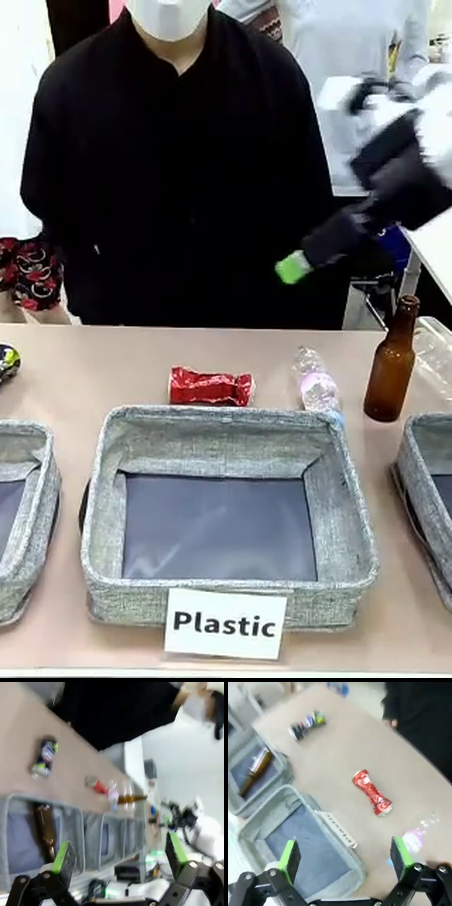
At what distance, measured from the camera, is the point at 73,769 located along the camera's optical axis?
0.66m

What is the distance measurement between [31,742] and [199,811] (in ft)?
2.39

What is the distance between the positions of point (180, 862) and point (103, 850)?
71.6 cm

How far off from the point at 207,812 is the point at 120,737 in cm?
307.3

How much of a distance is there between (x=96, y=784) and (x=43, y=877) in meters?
0.64

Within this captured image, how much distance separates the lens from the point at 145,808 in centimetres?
205.8

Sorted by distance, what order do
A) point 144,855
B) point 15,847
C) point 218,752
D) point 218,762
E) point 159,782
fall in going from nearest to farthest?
point 15,847, point 144,855, point 218,752, point 218,762, point 159,782

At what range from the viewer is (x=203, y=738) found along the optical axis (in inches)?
90.40

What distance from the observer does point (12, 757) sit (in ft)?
1.30

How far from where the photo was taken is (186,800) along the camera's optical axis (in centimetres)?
334.2

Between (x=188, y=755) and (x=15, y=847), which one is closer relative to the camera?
(x=15, y=847)

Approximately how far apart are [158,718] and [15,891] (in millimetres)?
803

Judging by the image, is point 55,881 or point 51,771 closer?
point 55,881

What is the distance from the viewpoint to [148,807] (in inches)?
85.00

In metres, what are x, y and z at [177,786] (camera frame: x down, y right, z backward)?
(-0.170, 1.418, -3.466)

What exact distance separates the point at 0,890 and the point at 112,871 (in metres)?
0.96

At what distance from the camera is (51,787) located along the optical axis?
0.53 meters

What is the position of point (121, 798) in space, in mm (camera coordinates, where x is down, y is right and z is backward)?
(28, 55, -969)

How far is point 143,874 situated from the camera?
1906 millimetres

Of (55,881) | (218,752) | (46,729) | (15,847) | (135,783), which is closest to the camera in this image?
(55,881)

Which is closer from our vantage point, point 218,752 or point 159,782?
point 218,752

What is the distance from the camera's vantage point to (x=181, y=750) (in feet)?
8.83

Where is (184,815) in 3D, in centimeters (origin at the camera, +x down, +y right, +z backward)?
(9.3, 32.0, -69.8)
